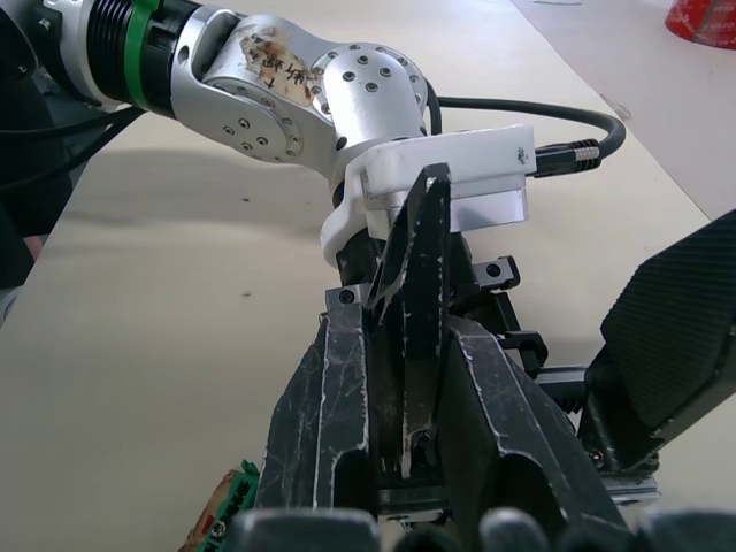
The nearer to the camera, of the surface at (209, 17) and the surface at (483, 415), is the surface at (483, 415).
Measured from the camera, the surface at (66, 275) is 22 centimeters away.
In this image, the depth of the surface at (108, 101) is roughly 24 centimeters.
